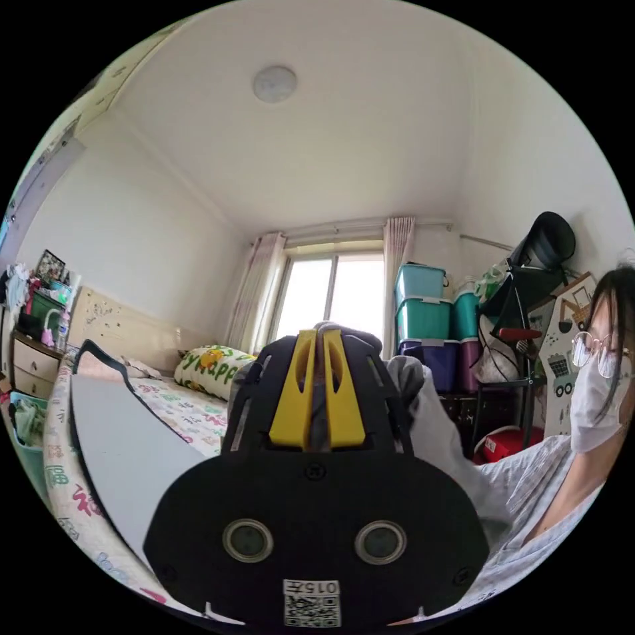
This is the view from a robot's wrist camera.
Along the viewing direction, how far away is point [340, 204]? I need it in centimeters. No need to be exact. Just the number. 224
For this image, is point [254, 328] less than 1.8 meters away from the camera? Nope.
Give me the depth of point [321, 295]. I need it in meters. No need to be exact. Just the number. 2.49
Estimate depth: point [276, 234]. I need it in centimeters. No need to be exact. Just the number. 275
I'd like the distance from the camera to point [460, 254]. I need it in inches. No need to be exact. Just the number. 73
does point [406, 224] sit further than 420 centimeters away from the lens Nope.
